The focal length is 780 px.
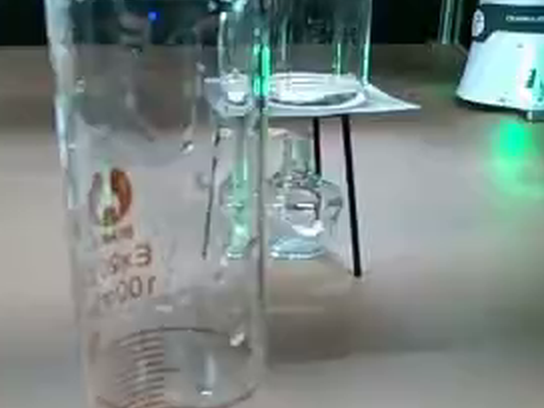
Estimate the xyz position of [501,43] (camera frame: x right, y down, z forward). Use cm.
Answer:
(32.6, -22.7, 115.2)

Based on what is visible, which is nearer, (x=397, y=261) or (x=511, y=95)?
(x=397, y=261)

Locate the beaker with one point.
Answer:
[347, 11]

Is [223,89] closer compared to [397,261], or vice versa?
[223,89]

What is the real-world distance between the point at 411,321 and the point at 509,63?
0.71 metres

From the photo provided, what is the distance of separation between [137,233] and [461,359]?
41.0 cm

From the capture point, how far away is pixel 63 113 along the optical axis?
11.5 cm

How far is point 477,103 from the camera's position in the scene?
118.5cm

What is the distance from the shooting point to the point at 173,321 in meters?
0.12

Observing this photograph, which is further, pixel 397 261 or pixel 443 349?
pixel 397 261

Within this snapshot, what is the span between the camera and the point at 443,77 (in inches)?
55.79

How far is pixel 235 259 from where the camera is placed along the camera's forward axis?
11.8 centimetres

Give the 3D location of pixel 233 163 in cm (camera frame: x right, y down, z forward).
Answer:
(-0.6, -0.6, 11.5)

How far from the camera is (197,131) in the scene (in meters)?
0.11

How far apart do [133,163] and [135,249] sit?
13 millimetres

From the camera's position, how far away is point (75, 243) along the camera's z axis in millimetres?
120

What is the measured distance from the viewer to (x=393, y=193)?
79.9cm

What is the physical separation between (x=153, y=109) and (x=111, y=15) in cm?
1.4
